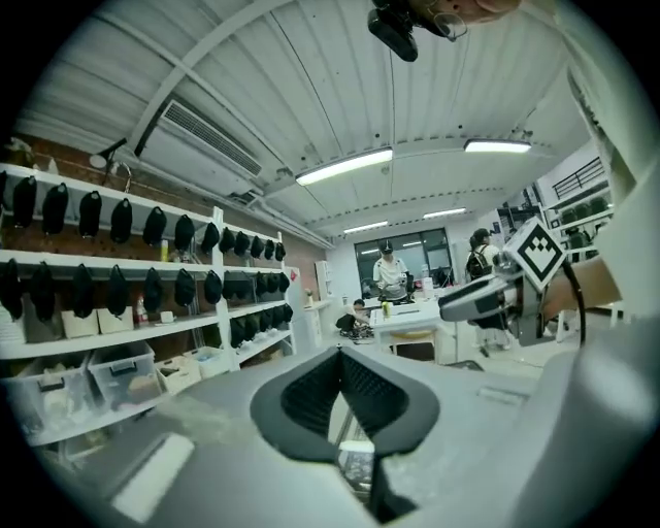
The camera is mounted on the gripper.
### Of the two, point (380, 160) and point (357, 264), which is closest to the camera?
Point (380, 160)

### Of the two, point (261, 349) and point (295, 315), which is closest to the camera?
Point (261, 349)

### Of the two, point (273, 174) and point (343, 257), which is closest to the camera?
Point (273, 174)

### Tell me the distance from the viewpoint to point (374, 136). (in feet)
5.1 feet

